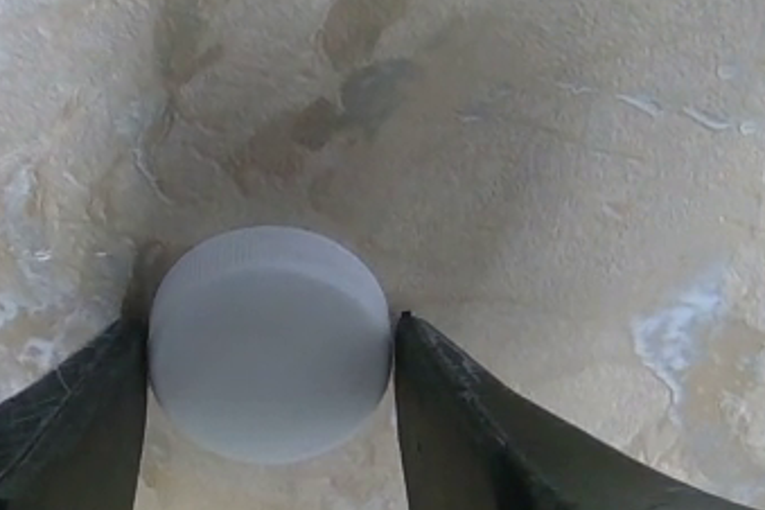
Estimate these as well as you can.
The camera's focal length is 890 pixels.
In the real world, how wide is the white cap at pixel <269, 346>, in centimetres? 3.7
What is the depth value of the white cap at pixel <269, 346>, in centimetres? 13.7
